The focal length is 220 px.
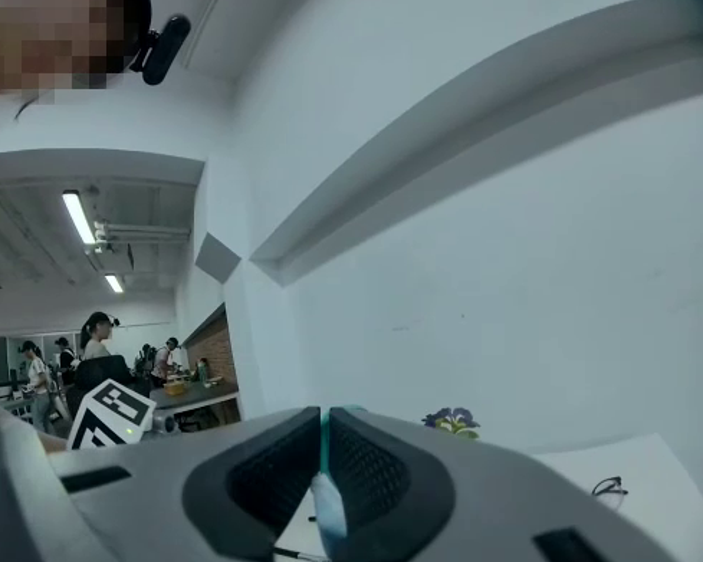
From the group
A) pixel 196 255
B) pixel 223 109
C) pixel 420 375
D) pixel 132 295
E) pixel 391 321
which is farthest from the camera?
pixel 132 295

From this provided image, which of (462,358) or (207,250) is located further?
(207,250)

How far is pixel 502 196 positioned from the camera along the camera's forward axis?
1.411ft

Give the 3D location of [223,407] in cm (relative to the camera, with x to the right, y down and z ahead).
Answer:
(-160.0, 160.5, 219.0)

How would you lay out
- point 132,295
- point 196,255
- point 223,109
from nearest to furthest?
point 196,255 < point 223,109 < point 132,295

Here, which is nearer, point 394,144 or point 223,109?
point 394,144

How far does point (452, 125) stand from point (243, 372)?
128.5cm

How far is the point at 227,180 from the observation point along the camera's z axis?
100.1cm

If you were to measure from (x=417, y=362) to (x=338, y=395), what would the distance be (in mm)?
375

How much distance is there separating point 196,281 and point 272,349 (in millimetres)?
2084

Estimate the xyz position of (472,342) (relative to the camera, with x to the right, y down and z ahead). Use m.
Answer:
(0.285, 0.139, 0.470)

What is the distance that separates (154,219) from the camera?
248.8 centimetres

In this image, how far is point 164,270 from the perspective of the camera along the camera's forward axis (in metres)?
3.88

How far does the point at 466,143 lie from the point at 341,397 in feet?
2.92

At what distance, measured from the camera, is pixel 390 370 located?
2.029 ft

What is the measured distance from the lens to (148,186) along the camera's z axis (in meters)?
1.91

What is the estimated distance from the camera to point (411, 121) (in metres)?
0.44

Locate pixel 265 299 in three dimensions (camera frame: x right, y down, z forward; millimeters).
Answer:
(-401, 85, 955)

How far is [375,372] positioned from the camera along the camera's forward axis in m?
0.65

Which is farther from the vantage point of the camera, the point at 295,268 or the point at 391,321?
the point at 295,268

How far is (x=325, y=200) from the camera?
0.68m

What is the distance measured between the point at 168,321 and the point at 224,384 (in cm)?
469.1

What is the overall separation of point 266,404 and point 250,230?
0.79m
